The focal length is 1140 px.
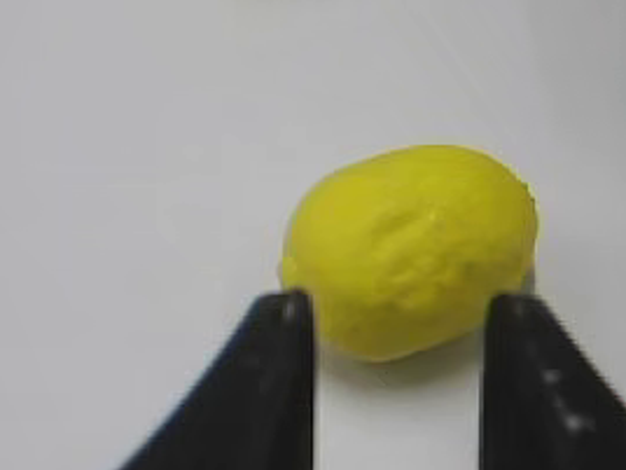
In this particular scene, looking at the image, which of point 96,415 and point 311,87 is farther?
point 311,87

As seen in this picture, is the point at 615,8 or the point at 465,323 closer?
the point at 465,323

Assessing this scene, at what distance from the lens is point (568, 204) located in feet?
1.37

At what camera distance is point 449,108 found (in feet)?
1.45

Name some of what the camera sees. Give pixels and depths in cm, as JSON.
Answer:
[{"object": "rounded yellow fruit", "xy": [407, 251], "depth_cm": 34.5}]

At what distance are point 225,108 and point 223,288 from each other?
0.263ft

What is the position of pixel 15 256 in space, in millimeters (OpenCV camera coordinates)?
(-104, 6, 414)

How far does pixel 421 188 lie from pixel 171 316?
0.331 ft

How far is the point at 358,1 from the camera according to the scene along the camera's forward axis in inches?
18.76

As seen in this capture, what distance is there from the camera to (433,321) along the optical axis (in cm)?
35.3

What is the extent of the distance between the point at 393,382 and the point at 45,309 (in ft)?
0.40

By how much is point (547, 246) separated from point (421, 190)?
0.07 m

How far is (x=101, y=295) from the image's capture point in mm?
404

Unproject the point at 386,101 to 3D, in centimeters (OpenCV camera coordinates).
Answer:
(2.9, -5.2, 44.6)

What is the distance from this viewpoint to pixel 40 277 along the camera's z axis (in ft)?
1.34

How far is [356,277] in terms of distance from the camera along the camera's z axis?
13.66 inches

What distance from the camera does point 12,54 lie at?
1.529 feet

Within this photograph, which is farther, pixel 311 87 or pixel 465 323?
pixel 311 87
